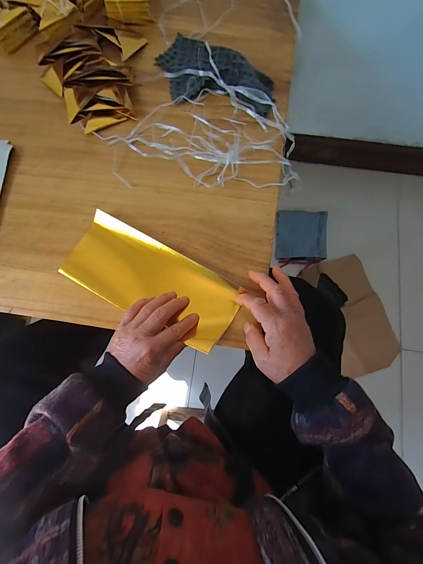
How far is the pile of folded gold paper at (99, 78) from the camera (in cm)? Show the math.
Endpoints: (92, 24), (92, 133)
True size ≈ 18.2 cm
Apparent size = 133 − 24 = 109 px
Focal length ≈ 270 px
Depth = focal length × true size ÷ apparent size = 270 × 18.2 ÷ 109 = 45.1 cm
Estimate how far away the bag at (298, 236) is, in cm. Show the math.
Endpoints: (275, 236), (326, 236)
True size ≈ 16.6 cm
Apparent size = 326 − 275 = 51 px
Depth = focal length × true size ÷ apparent size = 270 × 16.6 ÷ 51 = 87.9 cm
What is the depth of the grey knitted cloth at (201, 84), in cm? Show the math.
Endpoints: (154, 61), (272, 96)
True size ≈ 20.4 cm
Apparent size = √((272 − 154)² + (96 − 61)²) = 123 px
Depth = focal length × true size ÷ apparent size = 270 × 20.4 ÷ 123 = 44.8 cm
